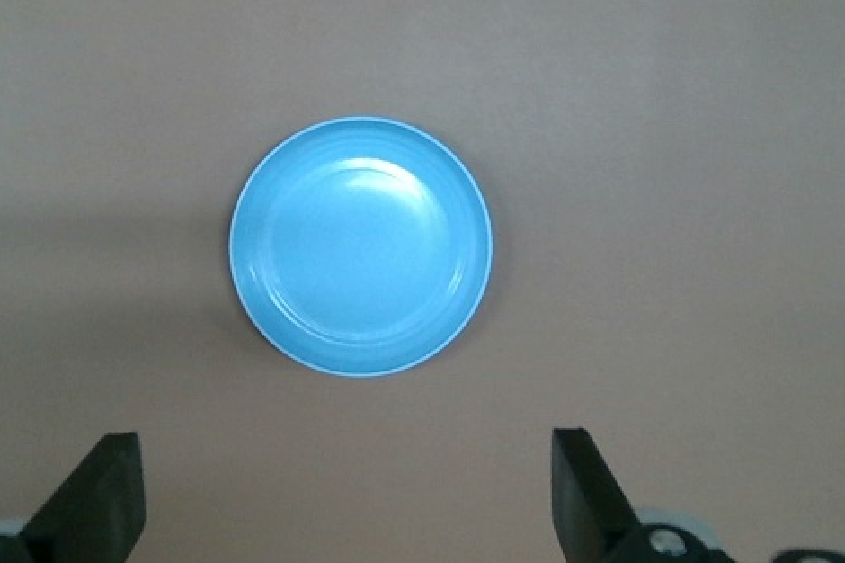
Q: Can you tell how far the blue plate is from the camera?
A) 541 millimeters
B) 998 millimeters
A: A
Q: Find the true width of the blue plate.
A) 199 millimeters
B) 136 millimeters
A: A
